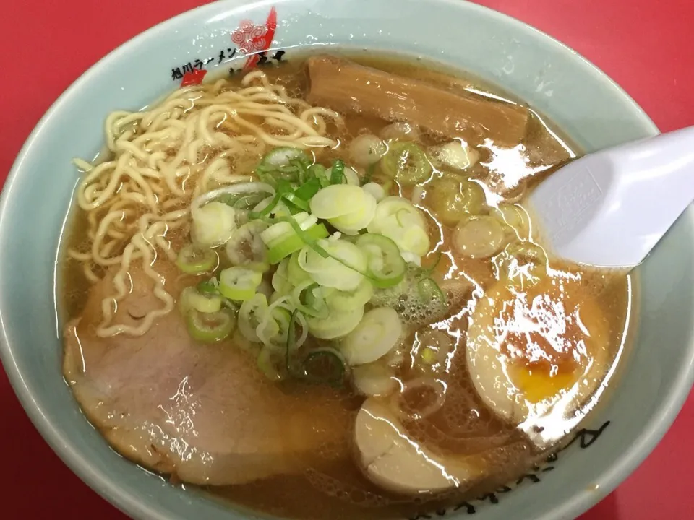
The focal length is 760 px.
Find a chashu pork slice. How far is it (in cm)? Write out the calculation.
Position in the image: (193, 398)
Endpoints: (65, 339), (343, 454)
Size in the image = sqrt((343 - 65)^2 + (454 - 339)^2) = 301 px
Actual size ≈ 8.8 cm
Depth = focal length * actual size / size in the image = 760 * 8.8 / 301 = 22.2 cm
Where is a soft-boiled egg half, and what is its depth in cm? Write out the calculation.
Position in the image: (538, 352)
Endpoints: (531, 438), (546, 276)
Size in the image = sqrt((546 - 531)^2 + (438 - 276)^2) = 163 px
Actual size ≈ 4.9 cm
Depth = focal length * actual size / size in the image = 760 * 4.9 / 163 = 22.8 cm
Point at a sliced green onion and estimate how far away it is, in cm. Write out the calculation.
Position in the image: (335, 264)
Endpoints: (298, 258), (365, 269)
Size in the image = sqrt((365 - 298)^2 + (269 - 258)^2) = 68 px
Actual size ≈ 1.9 cm
Depth = focal length * actual size / size in the image = 760 * 1.9 / 68 = 21.2 cm
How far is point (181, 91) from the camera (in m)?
0.263
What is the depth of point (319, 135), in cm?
26.3
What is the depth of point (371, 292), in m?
0.222
